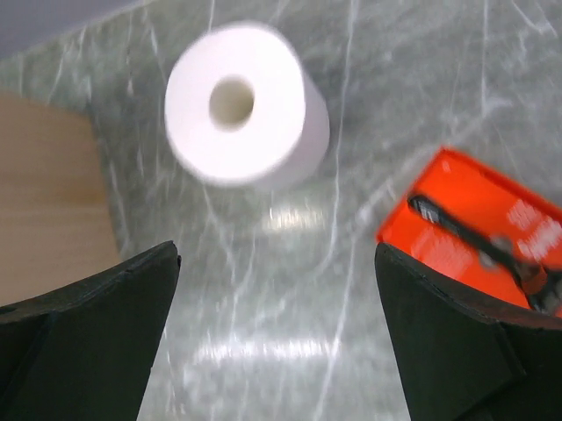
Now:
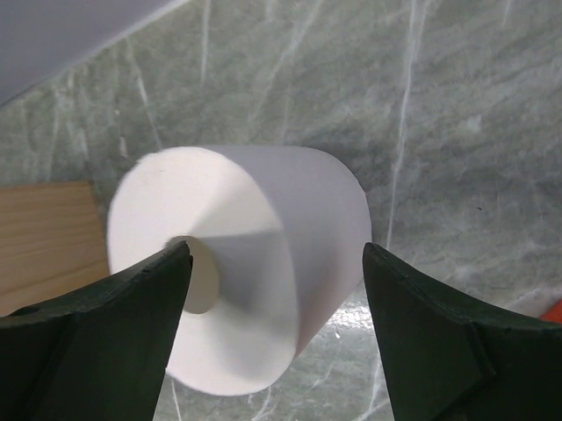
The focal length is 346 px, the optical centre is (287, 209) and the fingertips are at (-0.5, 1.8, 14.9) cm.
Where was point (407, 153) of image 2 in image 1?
[351, 75]
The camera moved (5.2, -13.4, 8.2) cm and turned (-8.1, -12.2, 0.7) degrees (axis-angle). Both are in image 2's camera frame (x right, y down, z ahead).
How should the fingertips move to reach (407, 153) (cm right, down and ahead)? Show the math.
Match in image 1: (351, 75)
Lens distortion: small
Corrected for the turn = (351, 75) rotated by (8.1, 12.2, -0.7) degrees = (437, 2)
Disparity in y = 2 - 153 = -151 px
Pixels from centre = 2 - 209 = -207 px
Depth = (focal length · move down - pixels from centre · move ahead) / disparity = (346 · (-13.4) - (-207) · 8.2) / (-151) = (-4636.4 - (-1697.4)) / (-151) = -2939 / (-151) = 19.5 cm
Right of the camera = (x - centre x) · depth / focal length = (407 - 287) · 19.5 / 346 = 6.8 cm
Down from the camera = (y - centre y) · depth / focal length = (153 - 209) · 19.5 / 346 = -3.2 cm
From the fingertips = (right, down, depth) - fingertips = (6.8, -3.2, 19.5) - (-0.5, 1.8, 14.9) = (7.3, -5.0, 4.6) cm
Between the fingers? no
